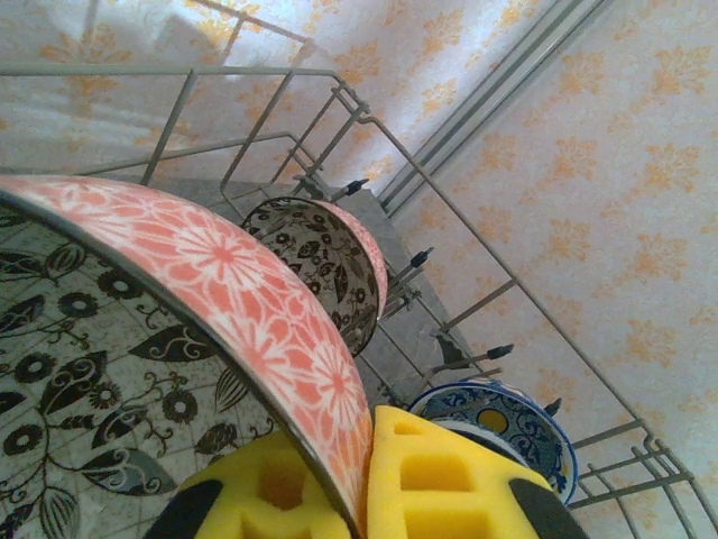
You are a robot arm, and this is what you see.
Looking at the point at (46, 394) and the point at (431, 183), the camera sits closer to the point at (46, 394).
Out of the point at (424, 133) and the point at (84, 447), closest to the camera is the point at (84, 447).
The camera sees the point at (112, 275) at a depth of 11.4 cm.
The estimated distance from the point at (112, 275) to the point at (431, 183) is 27.6 cm.
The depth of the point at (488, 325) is 59.7 cm.
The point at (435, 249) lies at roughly 63.9 cm from the camera.
